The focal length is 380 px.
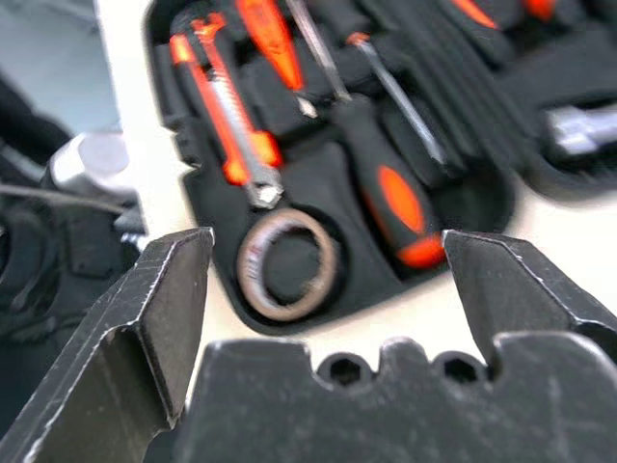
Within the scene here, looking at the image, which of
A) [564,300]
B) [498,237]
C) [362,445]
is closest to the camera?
[362,445]

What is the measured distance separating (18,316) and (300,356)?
0.352 meters

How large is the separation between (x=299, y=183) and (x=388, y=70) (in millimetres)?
73

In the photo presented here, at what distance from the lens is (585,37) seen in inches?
6.46

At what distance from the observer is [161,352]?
0.216ft

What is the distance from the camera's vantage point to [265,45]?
220mm

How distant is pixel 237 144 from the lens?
0.680 ft

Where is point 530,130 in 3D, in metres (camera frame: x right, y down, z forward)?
(0.094, -0.039, 0.157)

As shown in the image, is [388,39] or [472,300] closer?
[472,300]

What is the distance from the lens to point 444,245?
0.109 meters

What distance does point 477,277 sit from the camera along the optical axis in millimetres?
89

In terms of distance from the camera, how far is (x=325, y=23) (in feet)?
0.692

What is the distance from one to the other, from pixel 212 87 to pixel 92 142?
0.939ft

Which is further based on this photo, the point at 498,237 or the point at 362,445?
the point at 498,237

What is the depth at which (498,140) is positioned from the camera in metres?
0.161

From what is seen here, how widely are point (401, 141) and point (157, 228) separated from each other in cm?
15.3

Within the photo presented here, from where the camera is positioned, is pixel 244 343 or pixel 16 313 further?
pixel 16 313

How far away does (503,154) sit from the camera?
0.160 metres

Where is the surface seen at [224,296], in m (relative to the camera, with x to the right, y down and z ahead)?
(-0.044, 0.039, 0.214)

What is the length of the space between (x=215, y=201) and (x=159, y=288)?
0.447ft

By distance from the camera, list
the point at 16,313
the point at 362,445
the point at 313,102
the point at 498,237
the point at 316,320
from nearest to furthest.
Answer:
1. the point at 362,445
2. the point at 498,237
3. the point at 316,320
4. the point at 313,102
5. the point at 16,313

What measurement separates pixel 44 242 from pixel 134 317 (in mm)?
350

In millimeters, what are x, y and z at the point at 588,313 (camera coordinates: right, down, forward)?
(45, 14, 60)
